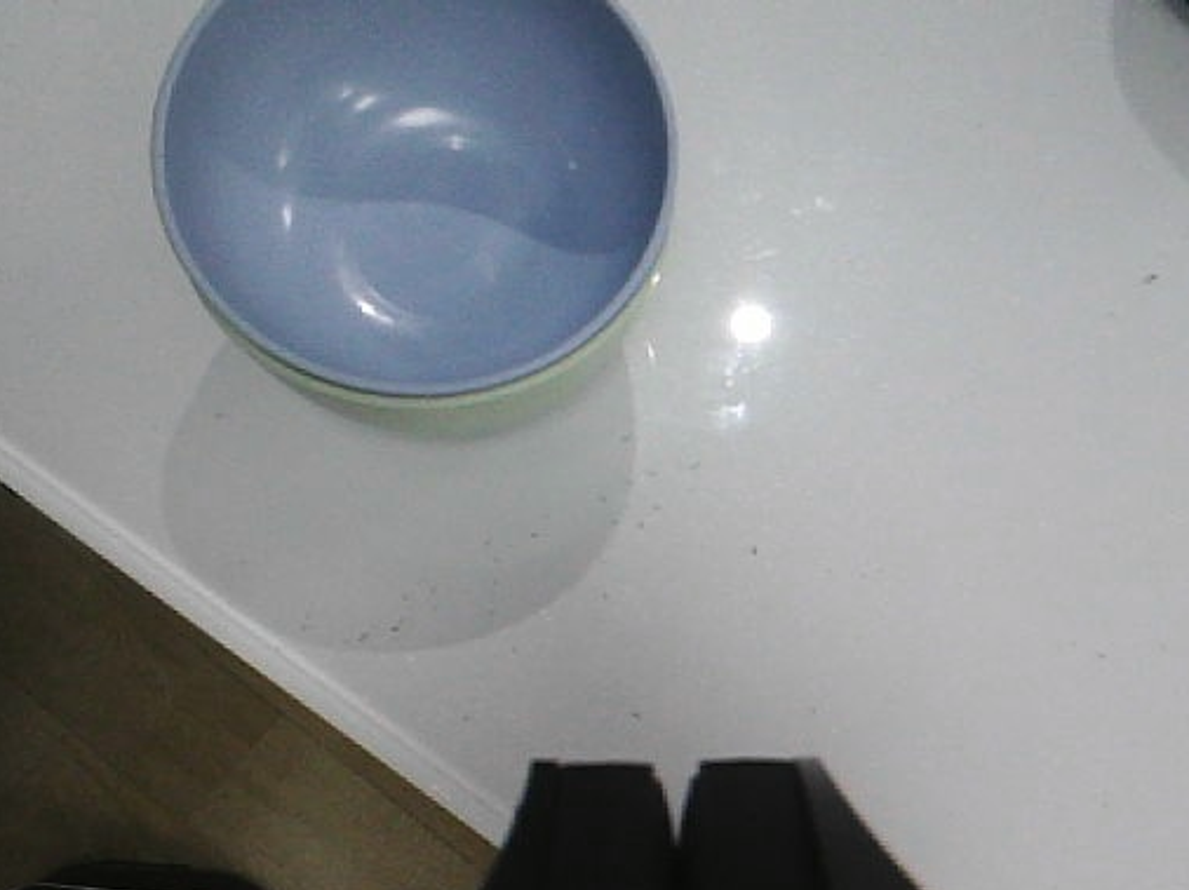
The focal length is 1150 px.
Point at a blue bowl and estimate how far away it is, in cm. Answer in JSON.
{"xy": [414, 193], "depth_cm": 35.7}
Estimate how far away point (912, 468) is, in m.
0.360
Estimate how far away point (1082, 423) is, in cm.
36.9
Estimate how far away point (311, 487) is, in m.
0.348
